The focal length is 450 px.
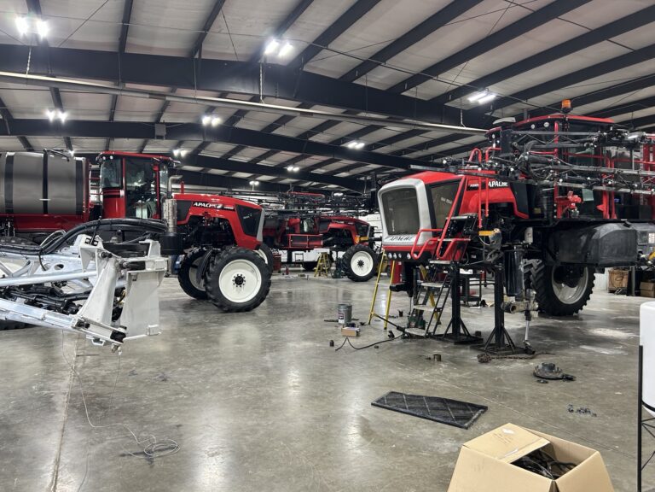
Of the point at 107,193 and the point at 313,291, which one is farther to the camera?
the point at 313,291

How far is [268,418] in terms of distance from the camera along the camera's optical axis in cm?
316

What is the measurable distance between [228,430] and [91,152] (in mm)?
15833

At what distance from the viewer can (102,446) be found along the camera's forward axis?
108 inches

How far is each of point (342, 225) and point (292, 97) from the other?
8.13 metres

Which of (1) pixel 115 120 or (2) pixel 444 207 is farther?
(1) pixel 115 120

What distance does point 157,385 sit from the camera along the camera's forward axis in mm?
3896

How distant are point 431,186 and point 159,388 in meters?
3.81

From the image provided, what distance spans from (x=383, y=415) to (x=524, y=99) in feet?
30.2

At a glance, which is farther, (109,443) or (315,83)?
(315,83)

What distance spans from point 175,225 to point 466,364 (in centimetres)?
421

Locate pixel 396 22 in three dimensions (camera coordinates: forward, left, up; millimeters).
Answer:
(7359, -1121, 3643)

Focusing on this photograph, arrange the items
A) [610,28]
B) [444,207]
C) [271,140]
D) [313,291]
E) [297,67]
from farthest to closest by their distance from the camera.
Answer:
[271,140]
[313,291]
[297,67]
[610,28]
[444,207]

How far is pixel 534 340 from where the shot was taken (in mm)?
5723

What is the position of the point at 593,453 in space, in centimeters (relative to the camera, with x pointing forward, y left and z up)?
(180, -106, -83)

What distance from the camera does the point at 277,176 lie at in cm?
1884

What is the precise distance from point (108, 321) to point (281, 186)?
64.8 feet

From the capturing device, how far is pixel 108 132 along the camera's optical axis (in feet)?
40.2

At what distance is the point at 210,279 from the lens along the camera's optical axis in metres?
7.27

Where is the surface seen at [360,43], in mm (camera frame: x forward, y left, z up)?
(8133, -593, 3640)

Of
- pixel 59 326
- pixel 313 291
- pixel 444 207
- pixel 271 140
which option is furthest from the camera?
pixel 271 140

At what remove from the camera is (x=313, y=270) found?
738 inches

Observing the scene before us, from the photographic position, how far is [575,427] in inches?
118
